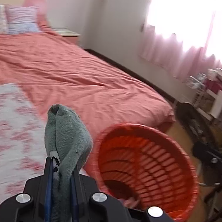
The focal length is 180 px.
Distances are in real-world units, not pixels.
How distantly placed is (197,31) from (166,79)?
869 millimetres

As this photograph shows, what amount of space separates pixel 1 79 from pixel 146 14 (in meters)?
2.295

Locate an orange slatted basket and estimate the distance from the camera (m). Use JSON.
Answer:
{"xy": [147, 169], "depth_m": 0.526}

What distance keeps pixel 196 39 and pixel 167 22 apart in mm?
478

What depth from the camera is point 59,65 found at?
130.4 centimetres

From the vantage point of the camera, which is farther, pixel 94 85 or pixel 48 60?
pixel 48 60

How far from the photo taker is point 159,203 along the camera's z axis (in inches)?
18.31

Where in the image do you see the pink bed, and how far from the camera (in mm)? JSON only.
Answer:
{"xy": [33, 65], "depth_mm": 1195}

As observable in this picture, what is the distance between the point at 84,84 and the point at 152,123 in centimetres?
50.6

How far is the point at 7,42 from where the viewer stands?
4.792 ft

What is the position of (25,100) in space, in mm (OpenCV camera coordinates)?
(-208, -27, 408)

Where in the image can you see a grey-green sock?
(66, 139)

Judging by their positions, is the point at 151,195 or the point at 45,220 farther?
the point at 151,195

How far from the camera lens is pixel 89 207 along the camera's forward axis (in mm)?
71

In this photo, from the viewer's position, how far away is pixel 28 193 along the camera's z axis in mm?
72

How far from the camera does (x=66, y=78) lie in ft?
3.752

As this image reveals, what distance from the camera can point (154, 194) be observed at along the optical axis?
50.1 cm

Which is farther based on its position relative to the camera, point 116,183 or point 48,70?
point 48,70

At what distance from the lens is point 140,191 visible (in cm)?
54.7

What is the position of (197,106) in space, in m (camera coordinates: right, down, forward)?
(1.070, -0.058, 2.017)
